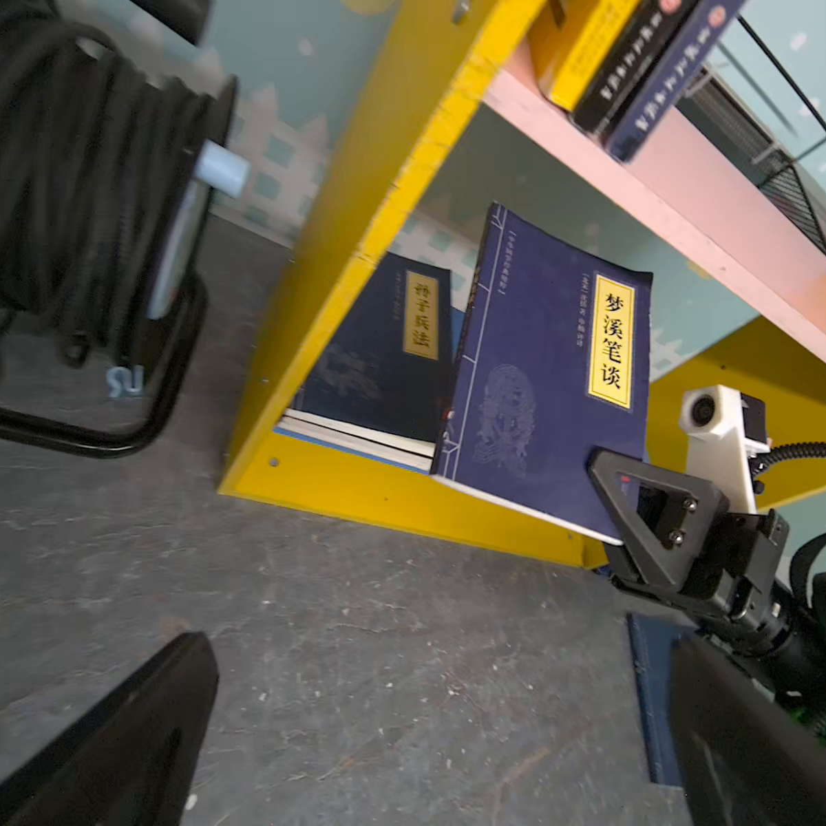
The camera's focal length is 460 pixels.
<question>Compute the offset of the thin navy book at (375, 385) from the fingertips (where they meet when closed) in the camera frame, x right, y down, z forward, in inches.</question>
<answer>-1.7, -2.4, 9.9</answer>
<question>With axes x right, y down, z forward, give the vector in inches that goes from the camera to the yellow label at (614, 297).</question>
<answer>4.7, -2.5, 12.0</answer>
